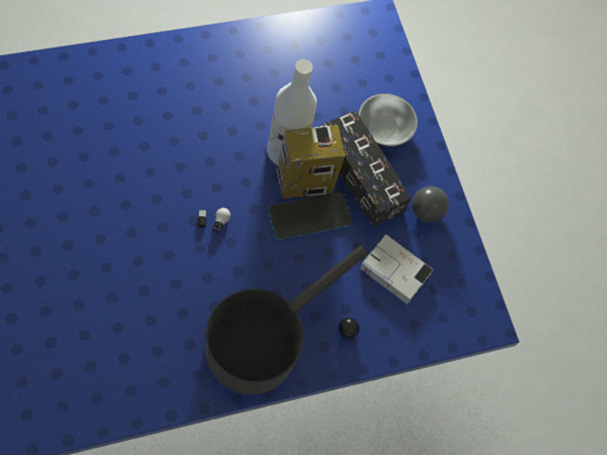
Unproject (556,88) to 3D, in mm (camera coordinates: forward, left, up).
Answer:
(3053, -851, 468)

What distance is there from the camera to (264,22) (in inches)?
76.89

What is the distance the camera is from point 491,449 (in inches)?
99.45

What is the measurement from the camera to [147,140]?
1.80 metres

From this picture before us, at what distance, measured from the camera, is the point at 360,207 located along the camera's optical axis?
1797 millimetres

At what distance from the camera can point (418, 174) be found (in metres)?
1.85

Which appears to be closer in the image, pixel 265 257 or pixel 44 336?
pixel 44 336

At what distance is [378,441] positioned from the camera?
8.193ft

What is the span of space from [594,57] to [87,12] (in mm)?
1717

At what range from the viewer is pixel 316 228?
1761 millimetres

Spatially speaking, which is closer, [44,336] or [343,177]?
[44,336]

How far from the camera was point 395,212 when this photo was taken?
1777 millimetres

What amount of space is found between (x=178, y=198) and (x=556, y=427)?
4.612 ft

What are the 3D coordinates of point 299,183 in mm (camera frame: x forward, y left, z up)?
(1735, 8, 84)

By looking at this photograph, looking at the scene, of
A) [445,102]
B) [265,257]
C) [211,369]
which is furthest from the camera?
[445,102]

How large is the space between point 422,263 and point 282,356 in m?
0.33

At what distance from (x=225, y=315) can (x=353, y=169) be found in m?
0.38

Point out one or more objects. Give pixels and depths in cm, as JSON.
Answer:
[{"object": "bottle", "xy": [292, 108], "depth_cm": 163.3}, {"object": "box", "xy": [369, 172], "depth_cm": 175.7}]
